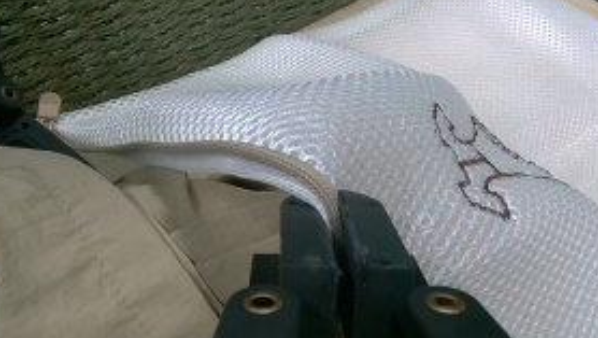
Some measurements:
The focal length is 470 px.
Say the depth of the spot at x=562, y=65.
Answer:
about 13.5 inches
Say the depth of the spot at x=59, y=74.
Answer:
about 10.0 inches
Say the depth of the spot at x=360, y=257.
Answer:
about 3.1 inches
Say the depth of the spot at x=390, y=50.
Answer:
about 13.8 inches
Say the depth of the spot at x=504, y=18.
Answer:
about 14.6 inches
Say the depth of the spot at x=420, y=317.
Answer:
about 2.6 inches
